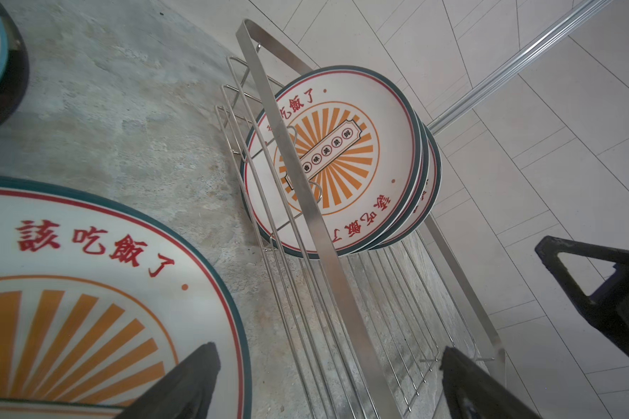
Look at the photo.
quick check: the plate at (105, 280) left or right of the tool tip To grasp the plate at (105, 280), the jaws have to slide left.
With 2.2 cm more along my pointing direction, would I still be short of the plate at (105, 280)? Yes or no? yes
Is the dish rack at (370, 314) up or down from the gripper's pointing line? In gripper coordinates, the vertical direction toward the dish rack at (370, 314) is down.
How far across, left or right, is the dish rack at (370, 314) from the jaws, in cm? For the fingers to line up with the dish rack at (370, 314), the hand should shift 6.0 cm right.
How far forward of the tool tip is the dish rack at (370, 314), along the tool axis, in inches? Along where the gripper points, the separation between its tips and the dish rack at (370, 314) is 7.0 in.
